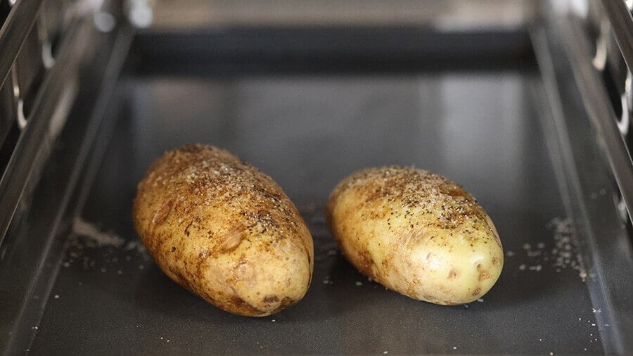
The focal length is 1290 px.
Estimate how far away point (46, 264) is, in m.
0.73
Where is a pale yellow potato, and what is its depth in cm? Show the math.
Location: (224, 231)
Edges: (149, 169), (302, 295)
Span in pixels = √((302 − 149)² + (295 − 169)²) = 198 px
Physical span ≈ 10.5 cm
Depth = focal length × physical span ÷ span in pixels = 1290 × 10.5 ÷ 198 = 68.4 cm
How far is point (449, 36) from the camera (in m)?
0.99
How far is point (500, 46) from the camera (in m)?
0.98
